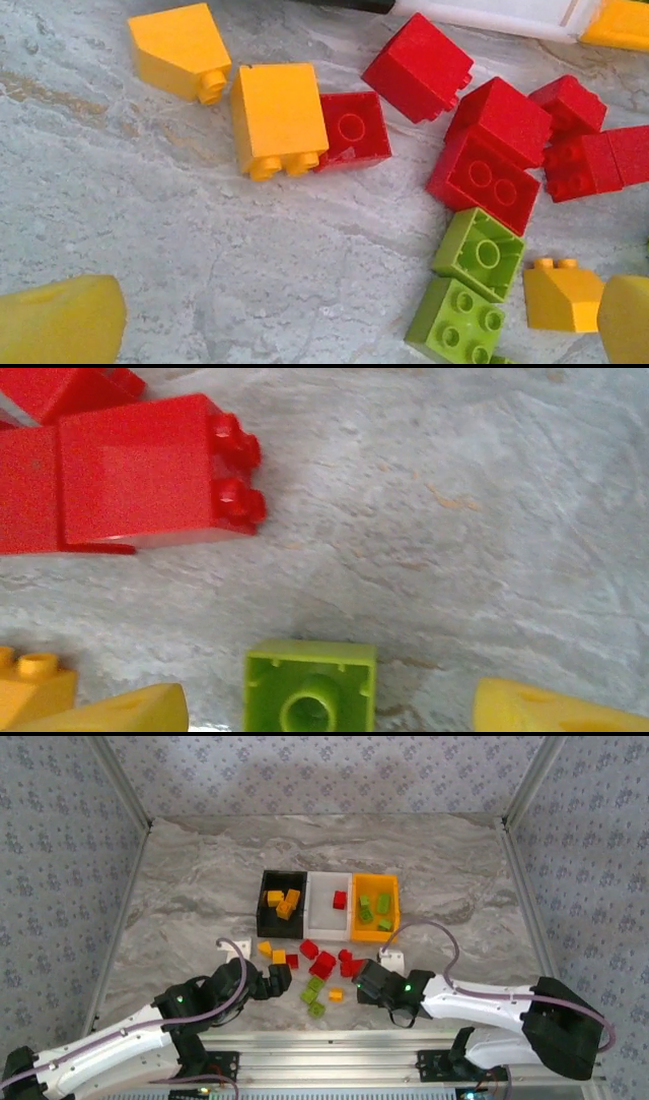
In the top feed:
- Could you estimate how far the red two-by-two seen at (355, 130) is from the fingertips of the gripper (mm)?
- I'd put it at 125 mm.
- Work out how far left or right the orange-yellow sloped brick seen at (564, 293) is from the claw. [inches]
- I'd say 3.7 in right.
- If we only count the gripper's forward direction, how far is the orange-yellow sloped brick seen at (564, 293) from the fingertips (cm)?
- 9.7 cm along the approach axis.
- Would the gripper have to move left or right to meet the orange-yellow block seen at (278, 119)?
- For the orange-yellow block seen at (278, 119), it's left.
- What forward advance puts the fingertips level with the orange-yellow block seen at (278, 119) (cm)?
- It's 10.3 cm.
